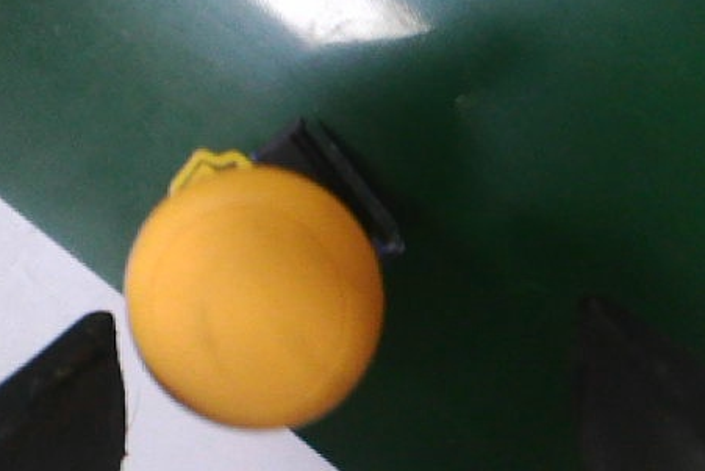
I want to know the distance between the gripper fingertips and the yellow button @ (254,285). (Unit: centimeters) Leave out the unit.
2.2

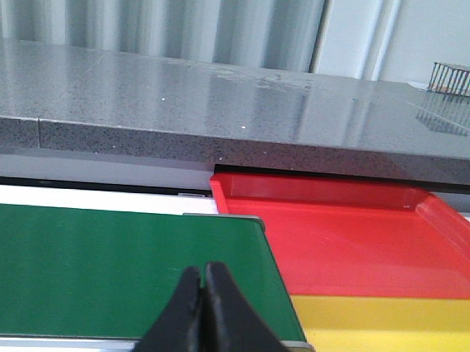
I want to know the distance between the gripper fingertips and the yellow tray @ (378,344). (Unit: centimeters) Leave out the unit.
30.2

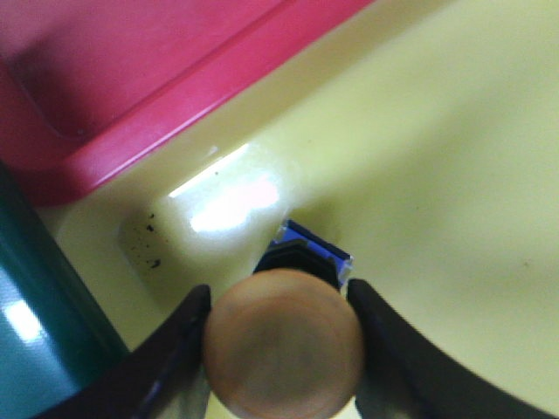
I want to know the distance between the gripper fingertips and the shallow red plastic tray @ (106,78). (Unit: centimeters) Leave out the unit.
12.3

